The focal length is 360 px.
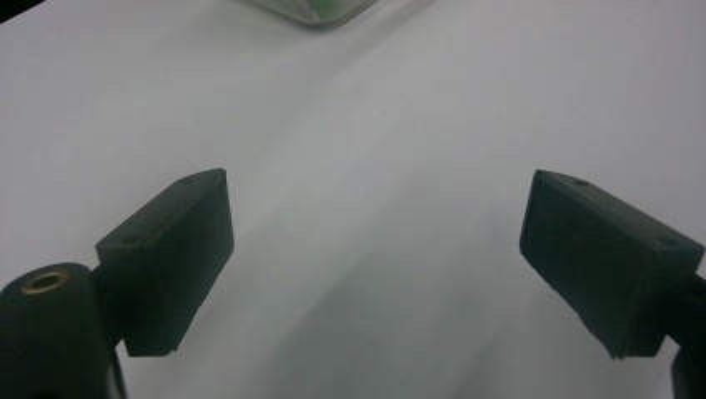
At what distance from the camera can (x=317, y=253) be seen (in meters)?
0.134

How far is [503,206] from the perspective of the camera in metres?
0.133

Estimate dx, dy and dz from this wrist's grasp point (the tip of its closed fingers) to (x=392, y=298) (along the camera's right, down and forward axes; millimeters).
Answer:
(3, 31, 9)

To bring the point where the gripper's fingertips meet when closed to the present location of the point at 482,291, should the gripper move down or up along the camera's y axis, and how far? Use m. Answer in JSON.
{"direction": "down", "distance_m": 0.028}

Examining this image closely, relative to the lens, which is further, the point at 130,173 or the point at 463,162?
the point at 130,173

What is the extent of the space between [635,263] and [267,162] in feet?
0.450

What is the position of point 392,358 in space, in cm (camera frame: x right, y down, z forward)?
(1.2, 4.8, 11.0)

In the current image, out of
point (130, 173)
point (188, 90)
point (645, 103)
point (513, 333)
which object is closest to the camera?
point (513, 333)

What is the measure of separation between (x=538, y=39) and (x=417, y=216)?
0.406ft

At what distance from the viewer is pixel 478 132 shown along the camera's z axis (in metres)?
0.155

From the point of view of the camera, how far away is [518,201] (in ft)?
0.436

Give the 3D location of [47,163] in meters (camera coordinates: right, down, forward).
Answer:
(-0.163, -0.019, 0.191)

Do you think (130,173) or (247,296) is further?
(130,173)

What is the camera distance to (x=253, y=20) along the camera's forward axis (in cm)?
24.1

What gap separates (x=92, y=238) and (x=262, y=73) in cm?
11.8

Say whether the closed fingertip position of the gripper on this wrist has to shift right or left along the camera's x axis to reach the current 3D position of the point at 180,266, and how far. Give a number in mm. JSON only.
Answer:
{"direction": "left", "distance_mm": 46}

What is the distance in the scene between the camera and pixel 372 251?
13.1 centimetres

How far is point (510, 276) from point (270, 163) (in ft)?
0.355

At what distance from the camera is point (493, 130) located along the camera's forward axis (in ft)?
0.506

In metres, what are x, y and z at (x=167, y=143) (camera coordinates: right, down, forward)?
(-0.095, -0.029, 0.184)

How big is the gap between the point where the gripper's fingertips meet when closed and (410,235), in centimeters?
2.6

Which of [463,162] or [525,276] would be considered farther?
[463,162]

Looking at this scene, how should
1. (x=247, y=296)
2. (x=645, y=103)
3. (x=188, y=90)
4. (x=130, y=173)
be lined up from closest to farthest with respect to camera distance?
(x=247, y=296) < (x=645, y=103) < (x=130, y=173) < (x=188, y=90)

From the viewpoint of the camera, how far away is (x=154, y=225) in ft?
0.235

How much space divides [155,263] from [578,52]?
0.652 ft

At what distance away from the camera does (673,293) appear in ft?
0.213

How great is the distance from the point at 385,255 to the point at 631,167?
9.8 cm
